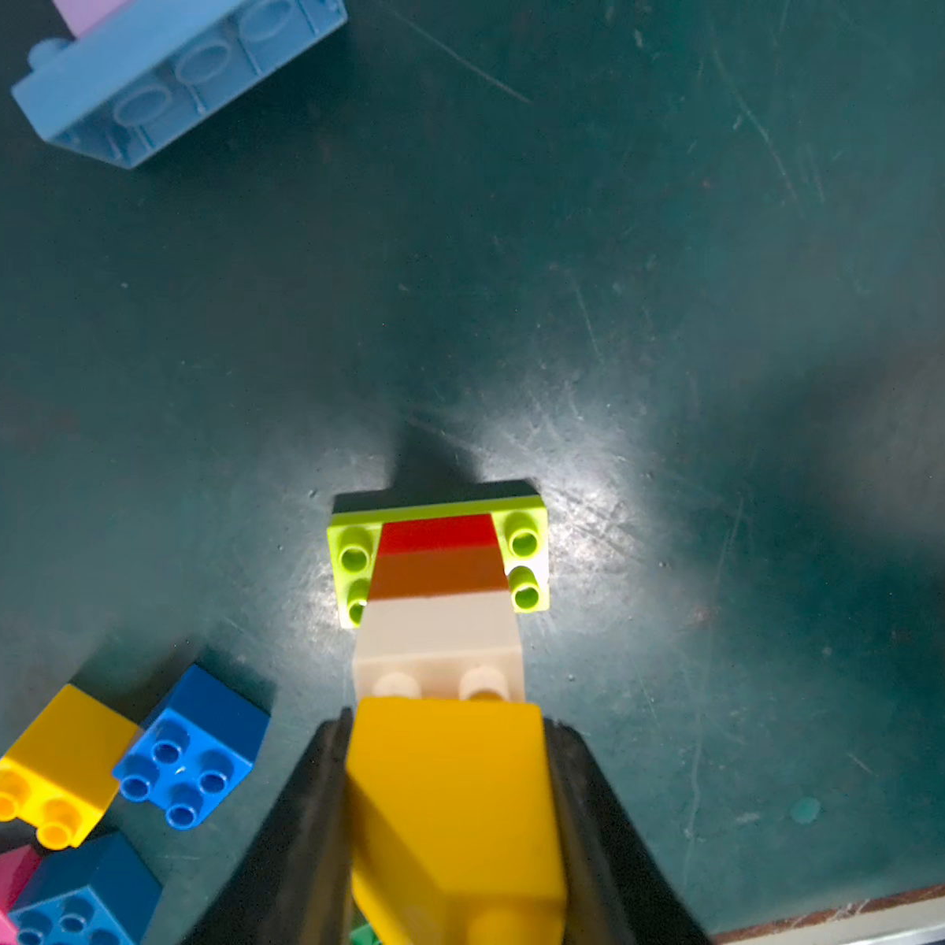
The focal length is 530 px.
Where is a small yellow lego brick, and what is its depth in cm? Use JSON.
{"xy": [51, 785], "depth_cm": 15.0}
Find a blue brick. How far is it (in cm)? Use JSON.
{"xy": [193, 753], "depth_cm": 15.9}
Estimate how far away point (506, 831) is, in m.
0.07
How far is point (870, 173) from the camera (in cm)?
13.3
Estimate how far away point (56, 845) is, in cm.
15.6
